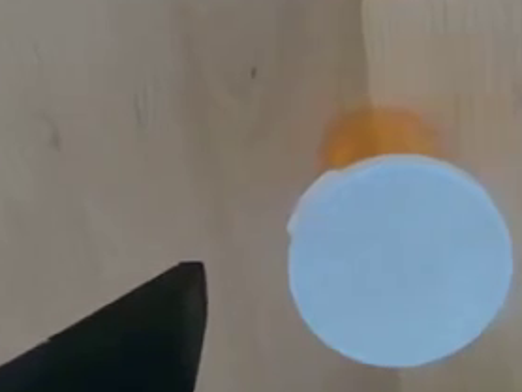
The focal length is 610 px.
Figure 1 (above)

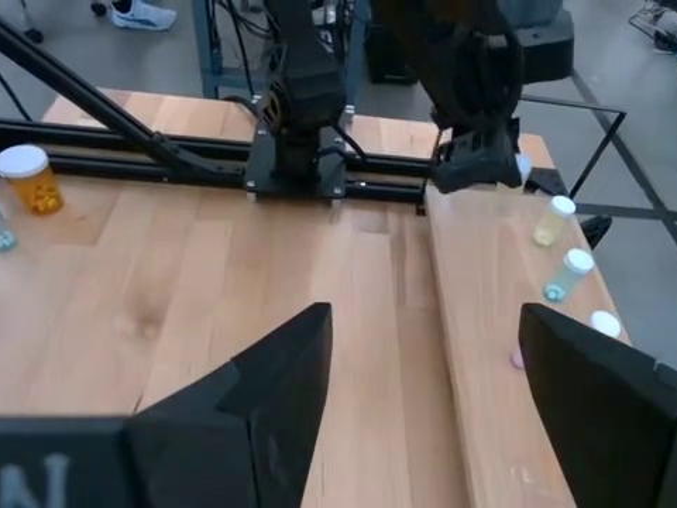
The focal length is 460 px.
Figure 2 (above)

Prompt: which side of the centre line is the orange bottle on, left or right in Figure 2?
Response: left

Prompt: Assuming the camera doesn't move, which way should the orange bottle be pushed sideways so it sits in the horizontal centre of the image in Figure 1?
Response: left

